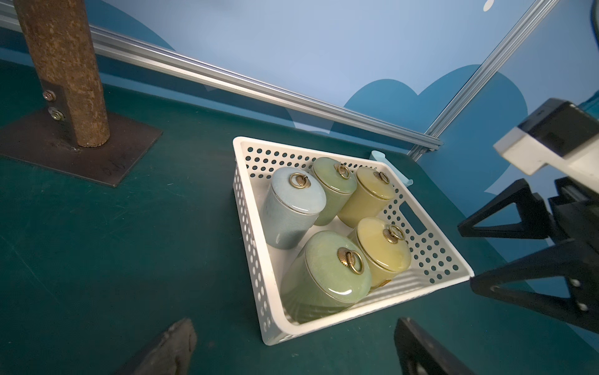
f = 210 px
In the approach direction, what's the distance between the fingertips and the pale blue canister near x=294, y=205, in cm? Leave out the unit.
15.6

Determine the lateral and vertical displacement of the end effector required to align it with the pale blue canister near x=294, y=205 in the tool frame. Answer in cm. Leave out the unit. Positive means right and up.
-0.2, -2.6

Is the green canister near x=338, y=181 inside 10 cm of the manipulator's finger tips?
no

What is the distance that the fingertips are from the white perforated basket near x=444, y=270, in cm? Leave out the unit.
35.8

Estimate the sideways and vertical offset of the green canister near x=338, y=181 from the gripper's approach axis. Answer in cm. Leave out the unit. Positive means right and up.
6.2, -2.6

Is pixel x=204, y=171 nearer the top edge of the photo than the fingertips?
yes

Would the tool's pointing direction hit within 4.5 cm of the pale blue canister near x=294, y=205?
yes

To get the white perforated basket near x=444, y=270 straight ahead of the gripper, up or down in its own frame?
down

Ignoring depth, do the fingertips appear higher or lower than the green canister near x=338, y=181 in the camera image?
lower

